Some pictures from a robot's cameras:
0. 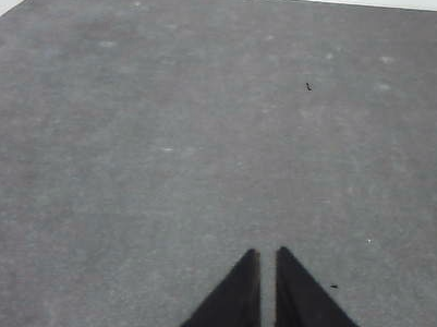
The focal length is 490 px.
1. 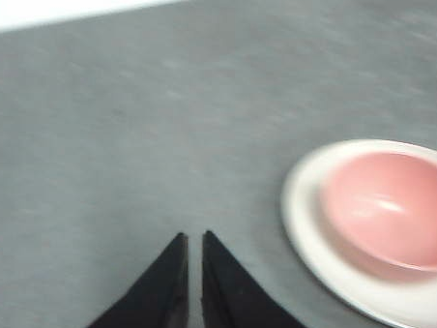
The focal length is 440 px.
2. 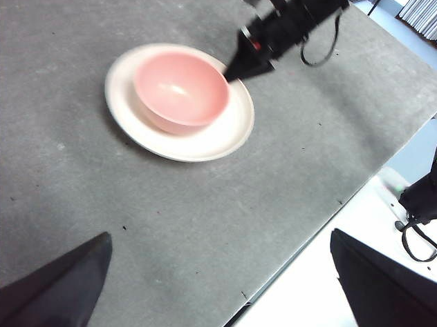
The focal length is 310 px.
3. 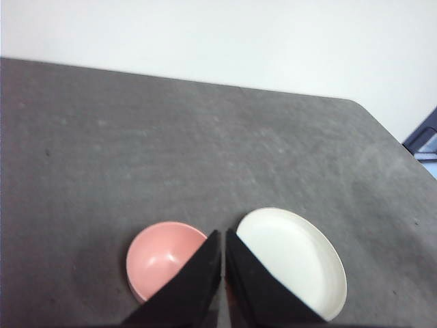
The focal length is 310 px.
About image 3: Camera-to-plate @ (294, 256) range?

I'd say 0.539 m.

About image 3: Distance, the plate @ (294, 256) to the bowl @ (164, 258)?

Roughly 0.229 m.

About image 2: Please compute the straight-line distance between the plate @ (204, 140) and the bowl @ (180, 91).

About 0.090 m.

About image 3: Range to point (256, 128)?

Around 0.803 m.

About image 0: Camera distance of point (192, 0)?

Approximately 0.671 m.

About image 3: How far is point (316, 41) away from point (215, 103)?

That's roughly 0.367 m.

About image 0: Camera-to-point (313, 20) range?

About 0.627 m from the camera.

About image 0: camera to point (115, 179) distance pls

0.344 m from the camera.

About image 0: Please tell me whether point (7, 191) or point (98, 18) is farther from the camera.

Point (98, 18) is further away.

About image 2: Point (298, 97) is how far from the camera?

That's 0.606 m.

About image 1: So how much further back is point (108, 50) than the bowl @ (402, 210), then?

The gap is 0.229 m.

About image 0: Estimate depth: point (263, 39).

Roughly 0.564 m.

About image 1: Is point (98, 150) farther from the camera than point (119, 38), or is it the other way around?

Point (119, 38) is the more distant one.

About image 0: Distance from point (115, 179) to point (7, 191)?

Close to 0.065 m.

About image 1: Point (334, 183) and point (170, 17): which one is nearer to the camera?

Going with point (334, 183).

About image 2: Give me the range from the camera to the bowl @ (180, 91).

Maybe 0.487 m.

